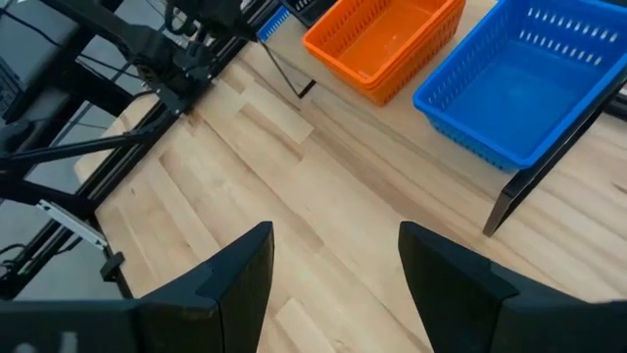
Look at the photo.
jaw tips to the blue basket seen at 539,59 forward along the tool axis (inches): 9.7
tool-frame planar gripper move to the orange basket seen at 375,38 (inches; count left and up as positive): -2.7, +3.2
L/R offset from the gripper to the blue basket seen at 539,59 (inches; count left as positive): -8.7
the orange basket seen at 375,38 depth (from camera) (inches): 15.6
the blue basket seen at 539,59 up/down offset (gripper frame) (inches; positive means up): +2.3
